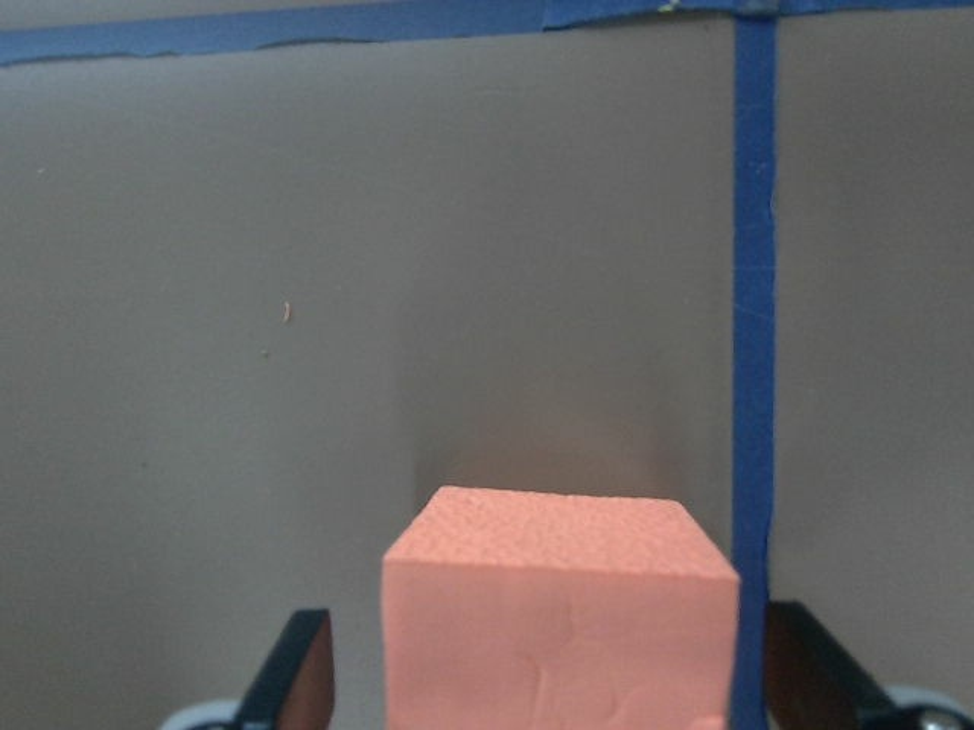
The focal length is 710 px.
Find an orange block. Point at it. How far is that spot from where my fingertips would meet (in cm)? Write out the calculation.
Where the fingertips would meet: pixel (543, 621), depth ≈ 16.0 cm
Orange block: pixel (542, 612), depth ≈ 11.7 cm
Forward = object depth − fingertip depth = 11.7 − 16.0 = -4.3 cm
Right of the fingertips ≈ -0.3 cm
Down from the fingertips ≈ -1.7 cm
Distance = √(forward² + right² + down²) = √((-4.3)² + (-0.3)² + (-1.7)²) = 4.6 cm
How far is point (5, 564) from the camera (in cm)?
19.2
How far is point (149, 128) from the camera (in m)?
0.183
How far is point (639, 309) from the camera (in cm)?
17.2
